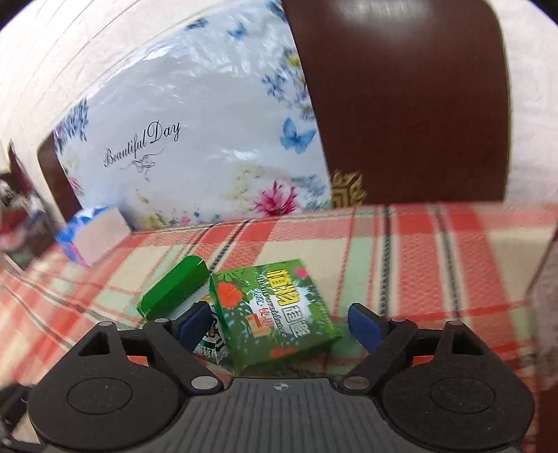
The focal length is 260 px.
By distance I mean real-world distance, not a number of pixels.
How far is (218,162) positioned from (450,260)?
262 mm

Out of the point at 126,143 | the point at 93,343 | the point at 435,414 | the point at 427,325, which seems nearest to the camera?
the point at 435,414

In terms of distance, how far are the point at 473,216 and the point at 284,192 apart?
0.676 feet

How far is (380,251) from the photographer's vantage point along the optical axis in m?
0.201

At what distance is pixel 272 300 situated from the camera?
14.6 cm

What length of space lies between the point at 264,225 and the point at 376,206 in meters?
0.122

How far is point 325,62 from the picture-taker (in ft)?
0.640

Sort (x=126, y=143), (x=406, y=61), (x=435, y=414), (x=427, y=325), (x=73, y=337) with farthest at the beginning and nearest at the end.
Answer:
(x=126, y=143)
(x=73, y=337)
(x=406, y=61)
(x=427, y=325)
(x=435, y=414)

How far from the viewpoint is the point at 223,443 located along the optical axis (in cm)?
3.7

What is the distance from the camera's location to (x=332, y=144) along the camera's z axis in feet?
0.804

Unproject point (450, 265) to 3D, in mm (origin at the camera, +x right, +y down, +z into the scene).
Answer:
(127, 15, 167)

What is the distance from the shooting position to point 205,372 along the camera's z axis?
6.1cm

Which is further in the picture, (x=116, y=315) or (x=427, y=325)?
(x=116, y=315)

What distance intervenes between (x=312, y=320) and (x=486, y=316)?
0.386 ft

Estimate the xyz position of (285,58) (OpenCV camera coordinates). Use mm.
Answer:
(2, -179, 201)

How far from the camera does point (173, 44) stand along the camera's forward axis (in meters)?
0.206

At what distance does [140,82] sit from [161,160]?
0.113m

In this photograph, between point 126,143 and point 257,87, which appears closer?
point 257,87

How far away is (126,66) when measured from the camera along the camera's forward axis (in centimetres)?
23.0

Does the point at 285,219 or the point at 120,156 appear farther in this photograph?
the point at 120,156

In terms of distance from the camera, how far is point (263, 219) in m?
0.292

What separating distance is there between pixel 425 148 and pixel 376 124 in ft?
0.183

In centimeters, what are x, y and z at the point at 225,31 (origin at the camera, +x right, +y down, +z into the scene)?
(-5.9, -21.8, 19.1)
